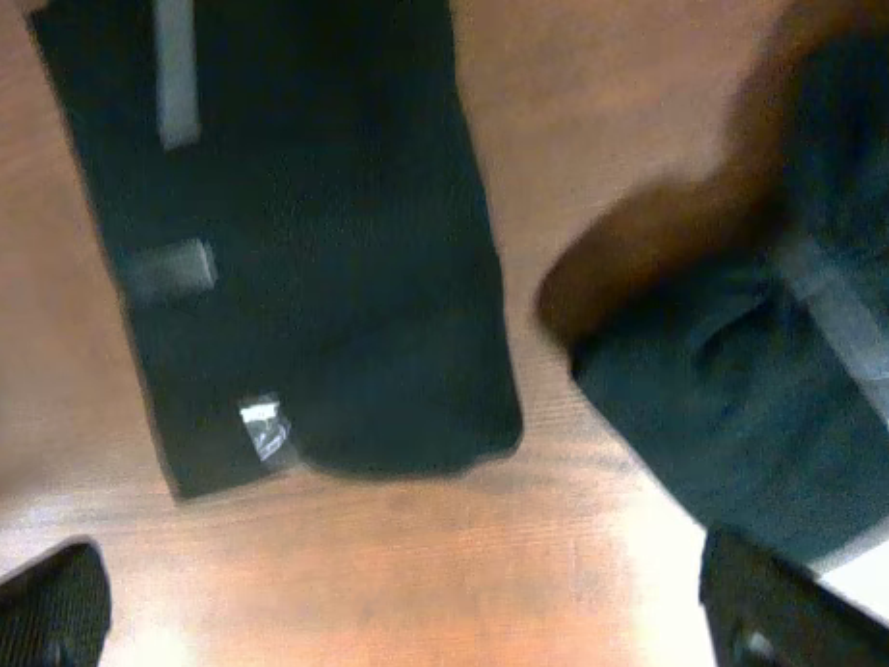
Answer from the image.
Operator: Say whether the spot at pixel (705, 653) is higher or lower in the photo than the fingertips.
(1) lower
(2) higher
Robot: 1
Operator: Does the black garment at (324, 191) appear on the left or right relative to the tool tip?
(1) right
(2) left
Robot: 2
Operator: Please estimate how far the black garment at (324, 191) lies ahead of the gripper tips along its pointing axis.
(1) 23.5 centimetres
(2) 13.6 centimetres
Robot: 2
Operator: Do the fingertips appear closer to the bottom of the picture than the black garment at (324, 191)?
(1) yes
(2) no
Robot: 1
